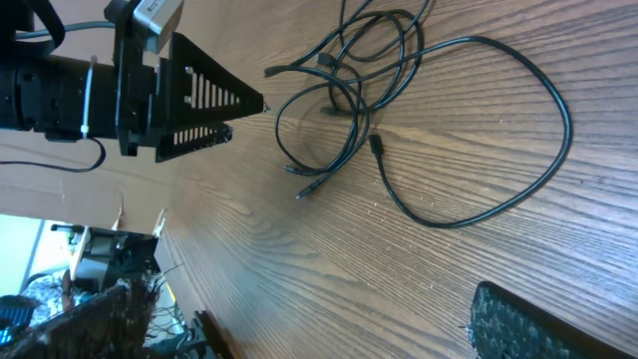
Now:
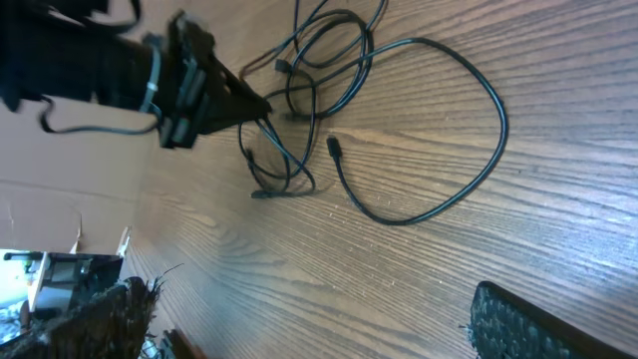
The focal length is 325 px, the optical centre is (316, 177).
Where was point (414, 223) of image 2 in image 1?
[458, 227]
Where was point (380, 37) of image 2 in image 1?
[432, 33]
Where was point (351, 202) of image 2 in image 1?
[391, 201]
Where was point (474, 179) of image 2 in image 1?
[528, 187]
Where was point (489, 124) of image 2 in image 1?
[550, 129]
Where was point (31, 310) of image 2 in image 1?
[72, 279]
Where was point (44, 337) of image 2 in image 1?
on the gripper
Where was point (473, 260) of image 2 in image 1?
[521, 271]
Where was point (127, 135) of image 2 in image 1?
hidden
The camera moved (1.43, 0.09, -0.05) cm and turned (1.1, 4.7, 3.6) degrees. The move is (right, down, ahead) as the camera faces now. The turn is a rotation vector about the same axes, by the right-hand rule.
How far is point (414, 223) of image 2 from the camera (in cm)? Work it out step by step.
Match in image 1: (458, 227)
Lens distortion: small
Without the rotation = (458, 227) rotated by (-1.1, -4.7, -3.6) degrees = (431, 224)
Shift in x = 431 − 414 = 17 px
Pixels from centre = 431 − 316 = 115 px
Depth = (focal length × move right − pixels from centre × move ahead) / shift = (325 × 1.43 − 115 × (-0.05)) / 17 = (464.75 − (-5.75)) / 17 = 470.5 / 17 = 27.7 cm
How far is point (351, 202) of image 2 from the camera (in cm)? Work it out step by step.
Match in image 1: (391, 201)
Lens distortion: small
Without the rotation = (391, 201) rotated by (-1.1, -4.7, -3.6) degrees = (365, 203)
Shift in x = 365 − 351 = 14 px
Pixels from centre = 365 − 316 = 49 px
Depth = (focal length × move right − pixels from centre × move ahead) / shift = (325 × 1.43 − 49 × (-0.05)) / 14 = (464.75 − (-2.45)) / 14 = 467.2 / 14 = 33.4 cm
